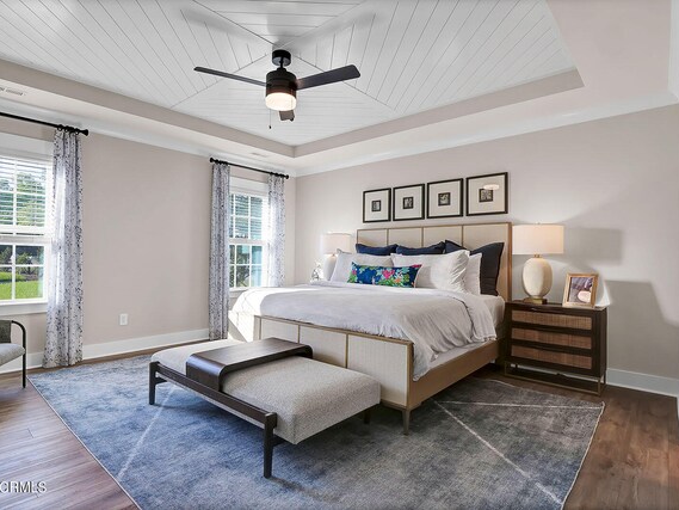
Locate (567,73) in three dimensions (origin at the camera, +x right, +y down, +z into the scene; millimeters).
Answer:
(1891, -1510, 3252)

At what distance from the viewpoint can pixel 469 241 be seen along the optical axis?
174 inches

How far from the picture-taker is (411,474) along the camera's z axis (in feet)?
6.57

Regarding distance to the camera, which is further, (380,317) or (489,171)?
(489,171)

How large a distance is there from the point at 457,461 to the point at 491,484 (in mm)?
227

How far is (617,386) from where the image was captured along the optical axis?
353 cm

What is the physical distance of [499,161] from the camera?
427 centimetres

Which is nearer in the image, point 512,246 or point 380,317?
point 380,317

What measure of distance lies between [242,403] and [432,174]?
11.9 ft

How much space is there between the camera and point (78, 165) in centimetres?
380

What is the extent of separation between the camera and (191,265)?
16.1 ft

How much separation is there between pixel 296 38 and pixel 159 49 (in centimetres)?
107

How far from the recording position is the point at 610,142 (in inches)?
142

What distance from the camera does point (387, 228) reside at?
5.15 meters

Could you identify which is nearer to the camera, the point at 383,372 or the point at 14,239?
the point at 383,372

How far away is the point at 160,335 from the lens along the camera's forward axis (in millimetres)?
4581

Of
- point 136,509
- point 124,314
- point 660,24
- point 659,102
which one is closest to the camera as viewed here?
point 136,509

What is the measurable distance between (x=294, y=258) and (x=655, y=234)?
4574mm

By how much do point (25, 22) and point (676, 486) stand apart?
4.69m

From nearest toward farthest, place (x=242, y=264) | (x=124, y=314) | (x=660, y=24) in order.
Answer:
(x=660, y=24) → (x=124, y=314) → (x=242, y=264)

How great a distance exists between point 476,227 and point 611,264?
4.19ft

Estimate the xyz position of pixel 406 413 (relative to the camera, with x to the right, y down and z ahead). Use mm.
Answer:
(423, 1012, 2451)

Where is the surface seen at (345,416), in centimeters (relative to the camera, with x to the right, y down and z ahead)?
(3, 93, 220)
